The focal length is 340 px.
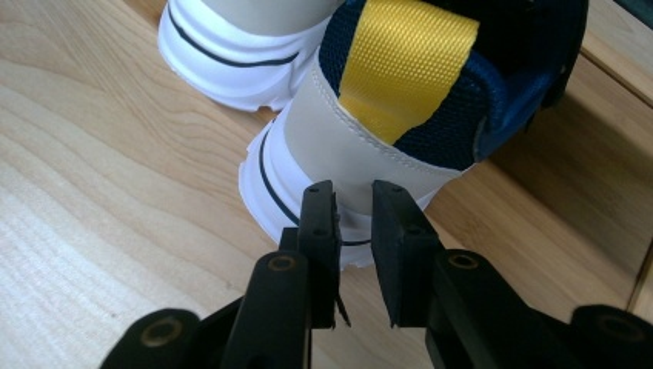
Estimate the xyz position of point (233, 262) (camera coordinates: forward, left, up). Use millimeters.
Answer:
(160, 44, -37)

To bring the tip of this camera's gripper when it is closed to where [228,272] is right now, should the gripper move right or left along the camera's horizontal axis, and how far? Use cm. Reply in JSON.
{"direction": "left", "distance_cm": 5.5}

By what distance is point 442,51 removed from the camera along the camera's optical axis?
0.223 feet

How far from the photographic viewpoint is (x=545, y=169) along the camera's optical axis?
0.681ft

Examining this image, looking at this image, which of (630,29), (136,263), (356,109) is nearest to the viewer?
(356,109)

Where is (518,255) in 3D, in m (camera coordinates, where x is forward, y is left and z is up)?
(0.184, -0.106, -0.040)

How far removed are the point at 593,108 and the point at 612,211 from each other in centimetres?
7.5

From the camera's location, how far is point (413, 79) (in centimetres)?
7.1

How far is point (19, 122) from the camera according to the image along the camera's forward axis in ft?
0.533

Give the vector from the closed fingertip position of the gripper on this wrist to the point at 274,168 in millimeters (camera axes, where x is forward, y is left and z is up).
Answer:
(5, 27, 12)

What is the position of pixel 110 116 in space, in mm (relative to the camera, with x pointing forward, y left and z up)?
(172, 111, 35)

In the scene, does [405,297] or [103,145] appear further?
[103,145]

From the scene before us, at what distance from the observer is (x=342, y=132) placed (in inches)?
3.57

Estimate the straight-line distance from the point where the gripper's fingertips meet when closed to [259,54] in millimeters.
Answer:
82

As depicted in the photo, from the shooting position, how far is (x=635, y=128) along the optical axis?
0.761 ft

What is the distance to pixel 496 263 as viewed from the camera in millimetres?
180

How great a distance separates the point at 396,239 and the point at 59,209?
0.522 ft

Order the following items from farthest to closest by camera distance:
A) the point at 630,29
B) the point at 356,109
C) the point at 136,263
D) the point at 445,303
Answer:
the point at 630,29, the point at 136,263, the point at 356,109, the point at 445,303

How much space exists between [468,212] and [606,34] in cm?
20.6

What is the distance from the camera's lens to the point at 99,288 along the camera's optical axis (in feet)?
0.479

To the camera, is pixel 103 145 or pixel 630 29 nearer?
pixel 103 145

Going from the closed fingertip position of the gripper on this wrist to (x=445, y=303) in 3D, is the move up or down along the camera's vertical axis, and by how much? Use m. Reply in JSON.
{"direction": "down", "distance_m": 0.016}

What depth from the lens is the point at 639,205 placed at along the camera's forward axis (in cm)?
21.0

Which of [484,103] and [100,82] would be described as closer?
[484,103]

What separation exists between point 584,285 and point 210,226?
0.671ft
